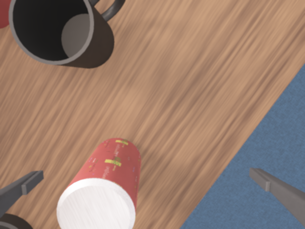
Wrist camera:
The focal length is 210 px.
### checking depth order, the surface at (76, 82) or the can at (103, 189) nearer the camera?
The can at (103, 189)

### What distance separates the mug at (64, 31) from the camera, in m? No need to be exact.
0.26 m

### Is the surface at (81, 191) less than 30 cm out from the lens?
Yep

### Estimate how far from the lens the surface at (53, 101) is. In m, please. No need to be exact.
0.28 m

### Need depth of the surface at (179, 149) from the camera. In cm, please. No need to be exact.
29 cm

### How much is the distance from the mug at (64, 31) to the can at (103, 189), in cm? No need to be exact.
20 cm

